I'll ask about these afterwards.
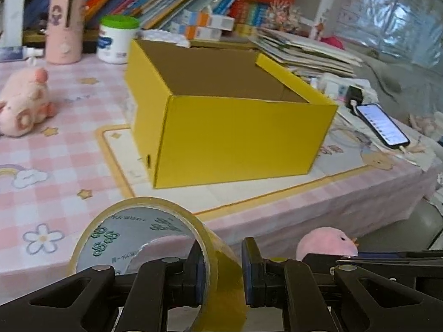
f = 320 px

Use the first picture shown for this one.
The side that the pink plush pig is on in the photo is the left.
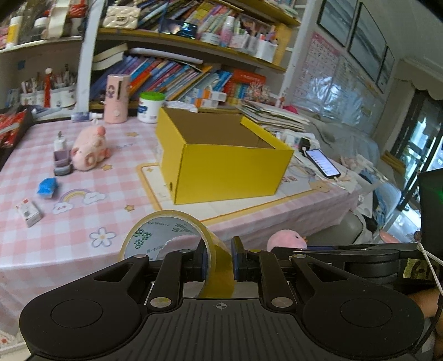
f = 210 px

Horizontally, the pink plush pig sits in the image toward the left.
